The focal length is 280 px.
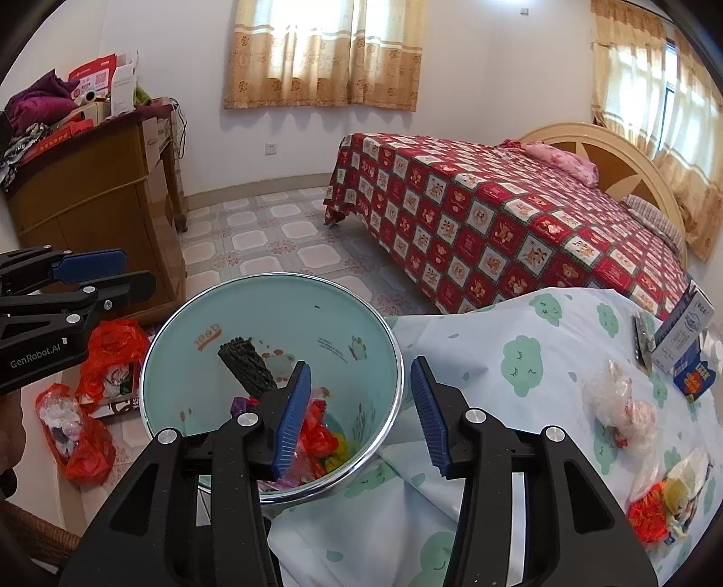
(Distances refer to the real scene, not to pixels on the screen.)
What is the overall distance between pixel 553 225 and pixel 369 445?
0.653 meters

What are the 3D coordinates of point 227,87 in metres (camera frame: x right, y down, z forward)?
(-0.846, -1.360, 1.289)

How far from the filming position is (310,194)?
202.7 cm

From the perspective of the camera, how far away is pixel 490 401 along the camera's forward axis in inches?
7.20

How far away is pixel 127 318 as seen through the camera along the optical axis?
2.441 ft

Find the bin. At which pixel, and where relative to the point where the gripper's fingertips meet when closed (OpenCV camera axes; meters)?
(388,343), offset (0.025, 0.004, 0.107)

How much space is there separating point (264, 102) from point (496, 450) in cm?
207.1

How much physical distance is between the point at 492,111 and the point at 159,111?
297.9cm

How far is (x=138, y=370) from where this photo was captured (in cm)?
66.6

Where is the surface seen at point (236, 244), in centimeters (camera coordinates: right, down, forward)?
(-66.6, -28.3, 141.7)

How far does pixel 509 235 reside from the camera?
0.632 m

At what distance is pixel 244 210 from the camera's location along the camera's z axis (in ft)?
5.748

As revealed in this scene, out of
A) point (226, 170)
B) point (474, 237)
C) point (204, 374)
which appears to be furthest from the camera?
point (226, 170)

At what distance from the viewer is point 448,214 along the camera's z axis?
0.809 meters

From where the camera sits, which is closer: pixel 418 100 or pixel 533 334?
pixel 533 334

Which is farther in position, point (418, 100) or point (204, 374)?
point (418, 100)

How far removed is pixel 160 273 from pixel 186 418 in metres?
0.786

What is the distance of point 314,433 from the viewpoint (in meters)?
0.304
